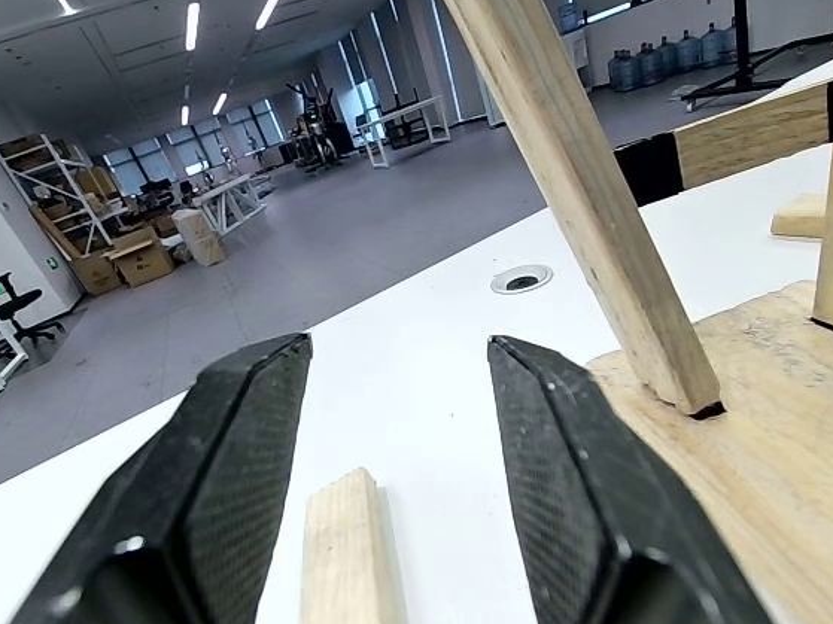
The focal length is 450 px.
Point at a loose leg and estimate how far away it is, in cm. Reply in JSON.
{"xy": [352, 572], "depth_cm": 19.5}
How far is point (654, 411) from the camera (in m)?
0.21
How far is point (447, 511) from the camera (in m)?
0.23
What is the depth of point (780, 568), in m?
0.14
